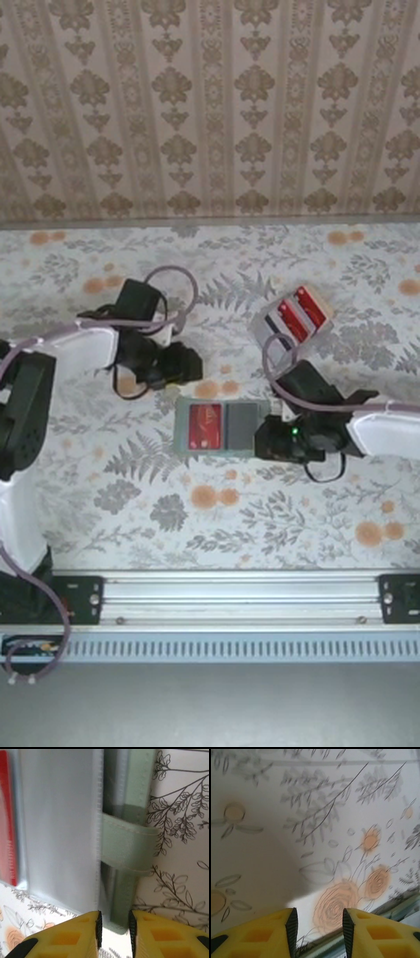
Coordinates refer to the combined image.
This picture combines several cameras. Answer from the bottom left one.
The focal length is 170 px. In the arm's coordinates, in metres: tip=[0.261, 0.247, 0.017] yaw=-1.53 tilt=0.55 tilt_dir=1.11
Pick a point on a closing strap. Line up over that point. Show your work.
Closing strap: at (125, 849)
Spot straight below the gripper: (117, 916)
Error right in the image ≈ 0.010 m
Error up in the image ≈ 0.040 m
Image right, in the arm's axes = (cos(yaw), sin(yaw)) = (cos(-1.53), sin(-1.53)) = (0.041, -0.999)
Image up, in the arm's axes = (-sin(yaw), cos(yaw)) = (0.999, 0.041)
Move = error right × image right + error up × image up = 0.010 × (0.041, -0.999) + 0.040 × (0.999, 0.041) = (0.040, -0.008) m
New position = tip + move = (0.261, 0.247) + (0.040, -0.008) = (0.301, 0.239) m
Length of the move = √(0.040² + (-0.008)²) = 0.041 m
Lined up already (within 0.02 m)? 0.041 ≥ 0.02, so no
